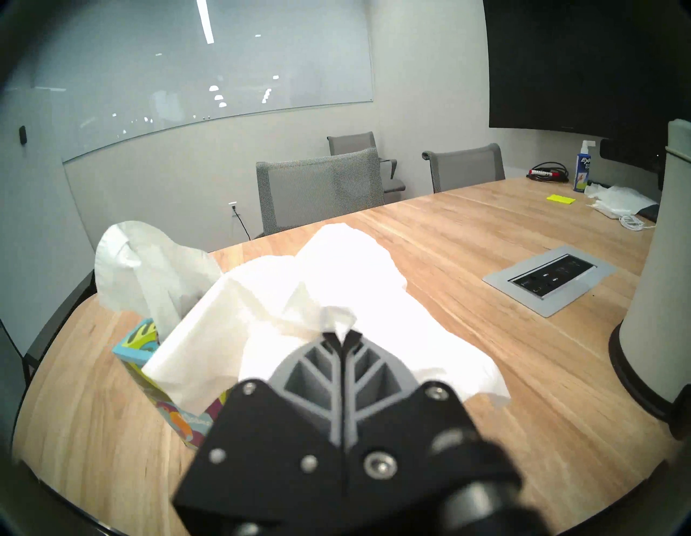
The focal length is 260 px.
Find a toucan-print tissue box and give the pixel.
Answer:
(150,360)

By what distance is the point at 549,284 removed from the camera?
380 mm

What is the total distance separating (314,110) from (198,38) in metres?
1.078

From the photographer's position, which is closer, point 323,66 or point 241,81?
point 241,81

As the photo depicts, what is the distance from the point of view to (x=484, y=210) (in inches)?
28.44

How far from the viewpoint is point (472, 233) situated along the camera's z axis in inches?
23.05

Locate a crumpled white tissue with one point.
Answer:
(348, 276)

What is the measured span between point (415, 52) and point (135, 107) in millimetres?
2089

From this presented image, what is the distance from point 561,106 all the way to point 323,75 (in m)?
1.871

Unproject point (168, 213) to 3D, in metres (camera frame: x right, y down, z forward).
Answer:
(-1.464, -0.439, 2.039)

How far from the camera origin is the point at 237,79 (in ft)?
6.054

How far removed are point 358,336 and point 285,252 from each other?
517 millimetres

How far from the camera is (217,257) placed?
0.625 m

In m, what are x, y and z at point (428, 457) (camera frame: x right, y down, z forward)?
(0.018, 0.039, 0.049)

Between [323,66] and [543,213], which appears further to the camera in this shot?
[323,66]

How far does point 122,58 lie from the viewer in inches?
56.68

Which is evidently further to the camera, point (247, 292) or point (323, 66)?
point (323, 66)

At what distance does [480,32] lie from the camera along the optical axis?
3.664 ft

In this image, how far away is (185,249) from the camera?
17.9 cm
